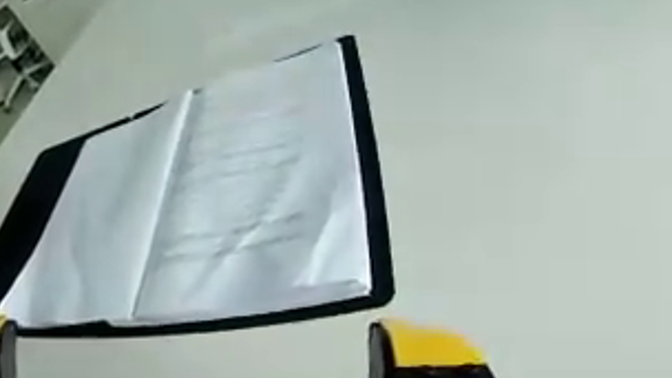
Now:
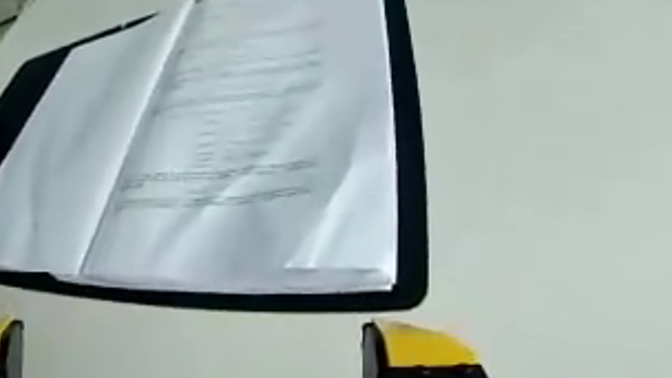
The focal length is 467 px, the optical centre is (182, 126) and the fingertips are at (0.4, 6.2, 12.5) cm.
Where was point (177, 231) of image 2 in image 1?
[206, 275]
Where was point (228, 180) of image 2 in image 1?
[241, 234]
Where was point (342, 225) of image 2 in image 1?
[329, 255]
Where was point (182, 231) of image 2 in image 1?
[210, 275]
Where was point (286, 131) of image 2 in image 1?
[281, 194]
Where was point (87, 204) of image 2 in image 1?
[129, 265]
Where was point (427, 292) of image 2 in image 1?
[394, 294]
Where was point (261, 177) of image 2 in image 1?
[266, 229]
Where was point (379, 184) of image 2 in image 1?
[353, 223]
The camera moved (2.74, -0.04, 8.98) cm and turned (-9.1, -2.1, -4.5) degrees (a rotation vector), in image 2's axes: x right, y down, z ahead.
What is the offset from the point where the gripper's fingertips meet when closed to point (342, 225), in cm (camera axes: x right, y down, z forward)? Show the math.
Match in image 1: (329, 255)
Lens distortion: too large to triangulate
Depth: about 20.7 cm
Right of the camera: about 7.5 cm
Down from the camera: about 4.7 cm
From the fingertips = (right, down, depth) - fingertips = (7.5, 4.7, 20.7) - (0.4, 6.2, 12.5) = (7.1, -1.5, 8.2) cm
Between the fingers? no
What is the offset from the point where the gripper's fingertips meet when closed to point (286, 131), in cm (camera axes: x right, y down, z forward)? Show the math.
Match in image 1: (281, 194)
Lens distortion: small
With the camera's turn undone = (281, 194) rotated by (9.1, 2.1, 4.5) degrees = (295, 128)
Shift in x = 295 - 286 = 9 px, too small to triangulate
Depth: about 27.2 cm
Right of the camera = (x - centre x) * depth / focal length = (286 - 182) * 27.2 / 467 = 6.1 cm
Down from the camera = (y - centre y) * depth / focal length = (131 - 126) * 27.2 / 467 = 0.3 cm
From the fingertips = (right, down, depth) - fingertips = (6.1, 0.3, 27.2) - (0.4, 6.2, 12.5) = (5.7, -5.9, 14.7) cm
Between the fingers? no
